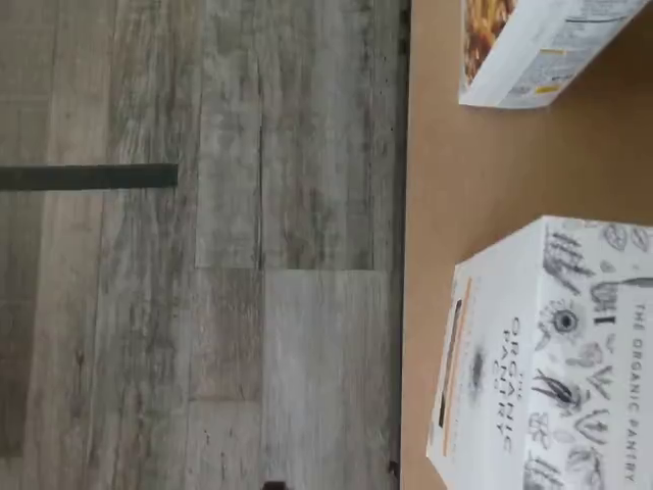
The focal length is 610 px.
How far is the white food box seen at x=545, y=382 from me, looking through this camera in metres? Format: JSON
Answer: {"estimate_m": 0.201}
